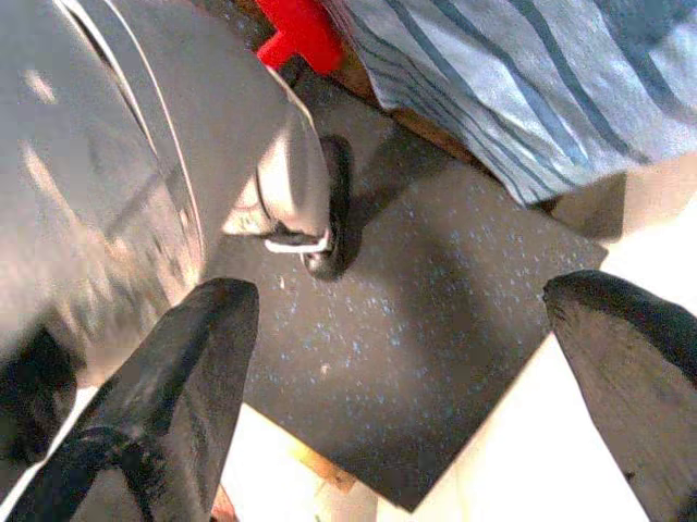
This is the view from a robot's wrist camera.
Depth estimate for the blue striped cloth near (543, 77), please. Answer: About 0.287 metres from the camera.
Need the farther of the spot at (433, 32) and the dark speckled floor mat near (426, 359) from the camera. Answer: Probably the dark speckled floor mat near (426, 359).
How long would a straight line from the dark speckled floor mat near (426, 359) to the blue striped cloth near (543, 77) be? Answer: It's about 0.437 metres.
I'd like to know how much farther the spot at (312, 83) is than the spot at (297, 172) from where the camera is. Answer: Roughly 0.338 metres farther from the camera.
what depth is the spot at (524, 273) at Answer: About 0.597 metres from the camera.
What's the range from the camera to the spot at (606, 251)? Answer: I'd estimate 0.585 metres.
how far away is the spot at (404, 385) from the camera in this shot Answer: I'd say 0.641 metres.
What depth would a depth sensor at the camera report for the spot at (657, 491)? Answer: About 0.069 metres from the camera.
